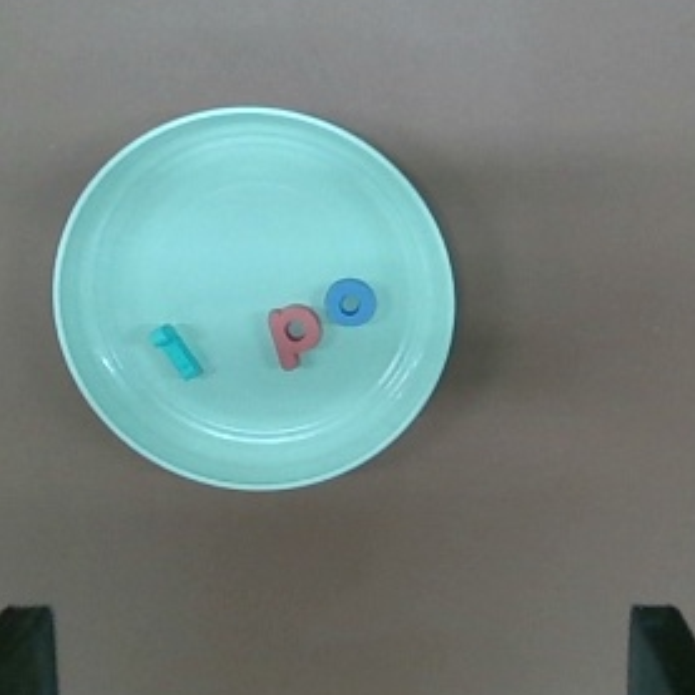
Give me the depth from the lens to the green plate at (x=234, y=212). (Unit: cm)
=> Its depth is about 49.2 cm.
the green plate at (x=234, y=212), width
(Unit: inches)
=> It's about 7.8 in across.
